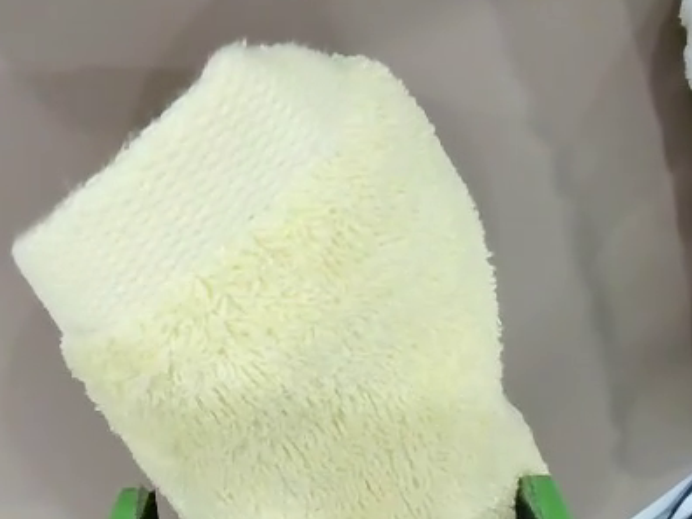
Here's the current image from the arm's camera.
Question: Work out how far the pale yellow rolled terry towel at 278,332 is from pixel 462,387.
A: 0.9 inches
B: 1.6 inches
Answer: B

Question: Work out how far pixel 264,320 is from pixel 387,256.
A: 1.0 inches
B: 0.5 inches
Answer: A

Question: Work out how far pixel 332,179 is from pixel 140,336.
A: 1.6 inches
B: 0.9 inches
C: 0.5 inches
D: 2.9 inches
Answer: A

Question: Work out how far pixel 455,21 is from pixel 470,276.
A: 3.1 inches
B: 8.6 inches
C: 4.3 inches
D: 6.1 inches
Answer: A

Question: From the camera's point of view, which is nearer: pixel 455,21 or pixel 332,179?
A: pixel 332,179
B: pixel 455,21
Answer: A

